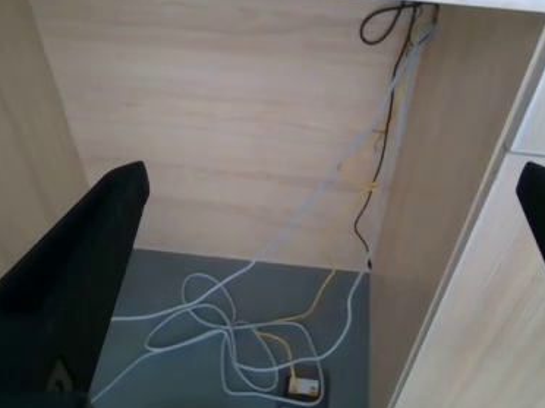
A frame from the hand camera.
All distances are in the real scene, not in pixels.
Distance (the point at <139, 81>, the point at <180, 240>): 0.474 m
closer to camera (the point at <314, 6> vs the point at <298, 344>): the point at <314, 6>
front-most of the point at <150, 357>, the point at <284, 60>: the point at <284, 60>
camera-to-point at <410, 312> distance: 0.750 m
